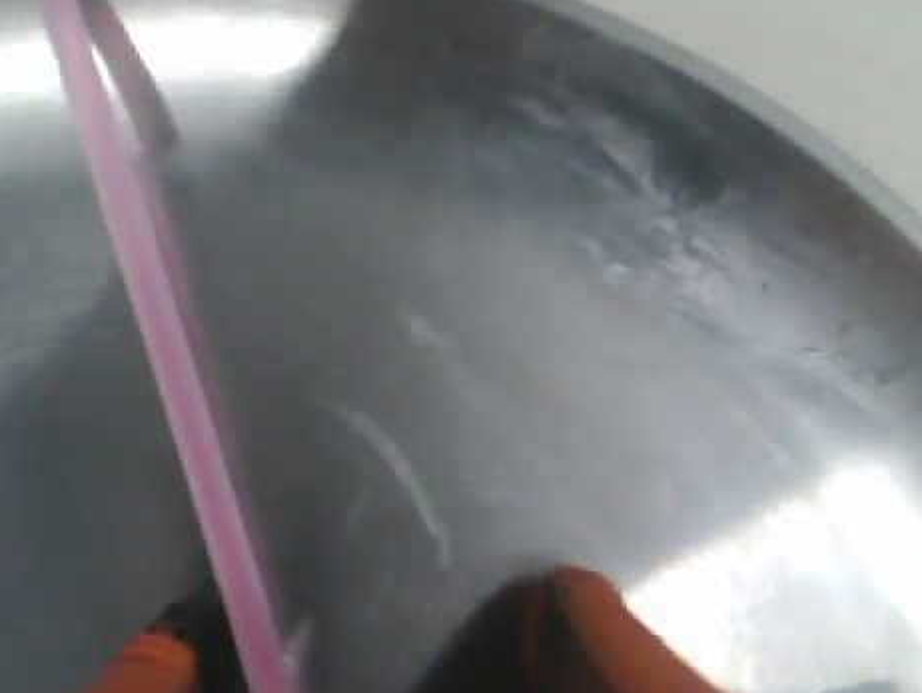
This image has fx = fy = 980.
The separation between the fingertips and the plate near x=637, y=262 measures 62 mm.
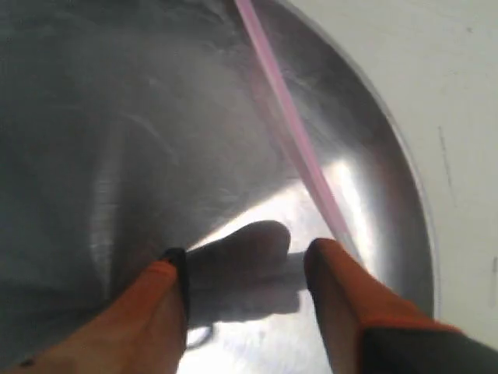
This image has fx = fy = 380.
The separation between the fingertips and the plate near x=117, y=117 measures 75 mm.
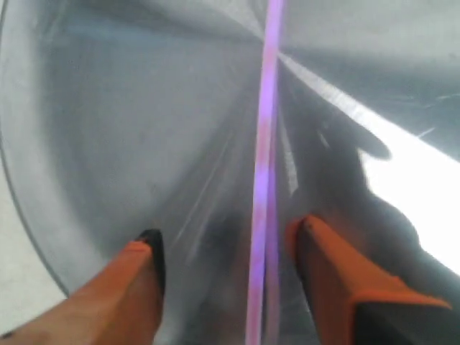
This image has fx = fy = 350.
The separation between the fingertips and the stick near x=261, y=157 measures 40 mm.
